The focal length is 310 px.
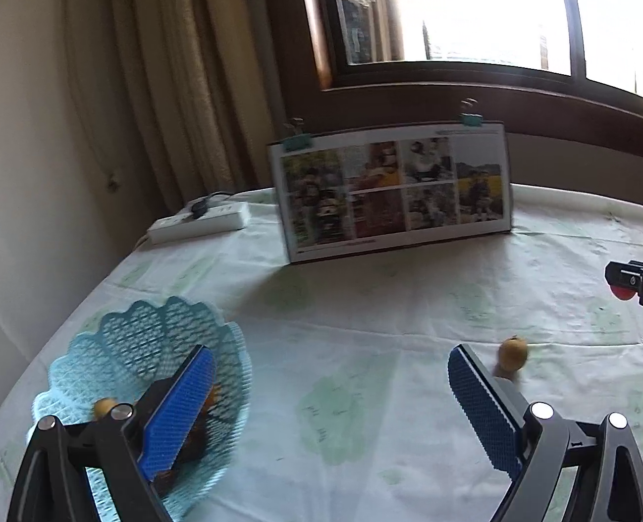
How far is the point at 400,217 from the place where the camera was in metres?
0.34

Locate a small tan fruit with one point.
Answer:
(104,406)

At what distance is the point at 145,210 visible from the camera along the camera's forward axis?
76.9 cm

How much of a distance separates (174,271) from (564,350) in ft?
1.53

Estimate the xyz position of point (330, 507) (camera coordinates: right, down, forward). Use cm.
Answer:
(0.4, 14.9, 13.9)

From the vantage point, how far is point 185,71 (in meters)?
0.57

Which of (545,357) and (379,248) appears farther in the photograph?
(379,248)

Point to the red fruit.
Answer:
(621,293)

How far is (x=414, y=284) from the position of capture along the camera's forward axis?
297mm

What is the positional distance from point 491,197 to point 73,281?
86.9cm

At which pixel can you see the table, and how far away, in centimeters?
[406,328], 25.3 centimeters

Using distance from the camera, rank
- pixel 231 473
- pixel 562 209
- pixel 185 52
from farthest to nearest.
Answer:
pixel 185 52, pixel 562 209, pixel 231 473

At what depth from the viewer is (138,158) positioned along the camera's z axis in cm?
71.6

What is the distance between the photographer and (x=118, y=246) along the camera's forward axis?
69.7 centimetres

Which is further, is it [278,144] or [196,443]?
[278,144]

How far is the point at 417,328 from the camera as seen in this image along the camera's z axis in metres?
0.25

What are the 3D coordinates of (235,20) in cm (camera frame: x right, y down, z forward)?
(-20.9, -57.2, 53.3)

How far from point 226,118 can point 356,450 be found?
0.75 m

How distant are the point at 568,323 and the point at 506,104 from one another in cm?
58.4

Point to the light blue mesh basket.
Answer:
(149, 351)

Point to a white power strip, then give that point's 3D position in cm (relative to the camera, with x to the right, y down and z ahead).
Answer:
[198, 222], at (-20.1, -6.3, 46.6)

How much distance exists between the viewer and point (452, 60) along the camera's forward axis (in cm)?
63.2
